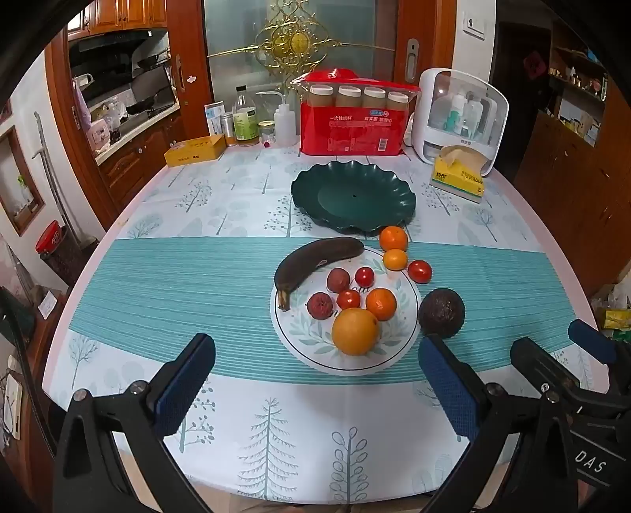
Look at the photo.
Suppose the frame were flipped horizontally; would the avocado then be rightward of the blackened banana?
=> no
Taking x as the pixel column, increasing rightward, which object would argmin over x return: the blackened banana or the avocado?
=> the blackened banana
